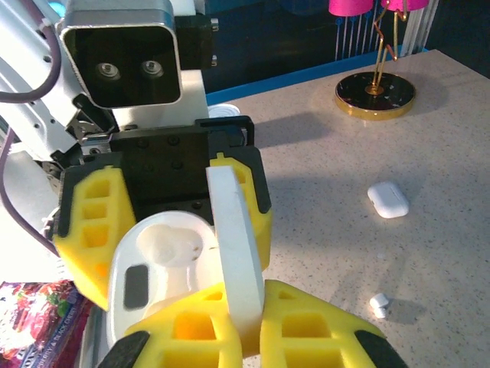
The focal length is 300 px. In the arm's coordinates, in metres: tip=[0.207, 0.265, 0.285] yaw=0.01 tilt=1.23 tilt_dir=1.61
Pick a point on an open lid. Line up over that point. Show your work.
Open lid: pixel (233, 244)
Where the gripper would land: (250, 298)
Offset right in the picture ≈ -0.002 m
Offset up in the picture ≈ 0.005 m
Picture right, in the arm's axes = (cos(yaw), sin(yaw)) = (cos(0.01), sin(0.01)) = (1.000, 0.010)
Picture up, in the arm's axes = (-sin(yaw), cos(yaw)) = (-0.010, 1.000)
Move = offset right × picture right + offset up × picture up = -0.002 × (1.000, 0.010) + 0.005 × (-0.010, 1.000) = (-0.002, 0.005) m
Goal = tip + move = (0.207, 0.265) + (-0.002, 0.005) = (0.205, 0.270) m
Distance to move = √((-0.002)² + 0.005²) = 0.005 m
Lined up before the move (within 0.02 m)? 0.005 < 0.02, so yes
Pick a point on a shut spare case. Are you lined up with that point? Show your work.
Shut spare case: pixel (387, 199)
Where the gripper would land: (250, 298)
Offset right in the picture ≈ 0.172 m
Offset up in the picture ≈ 0.240 m
Picture right, in the arm's axes = (cos(yaw), sin(yaw)) = (cos(0.01), sin(0.01)) = (1.000, 0.010)
Picture up, in the arm's axes = (-sin(yaw), cos(yaw)) = (-0.010, 1.000)
Move = offset right × picture right + offset up × picture up = 0.172 × (1.000, 0.010) + 0.240 × (-0.010, 1.000) = (0.170, 0.242) m
Goal = tip + move = (0.207, 0.265) + (0.170, 0.242) = (0.377, 0.507) m
Distance to move = √(0.170² + 0.242²) = 0.296 m
Lined up (within 0.02 m)? 0.296 ≥ 0.02, so no
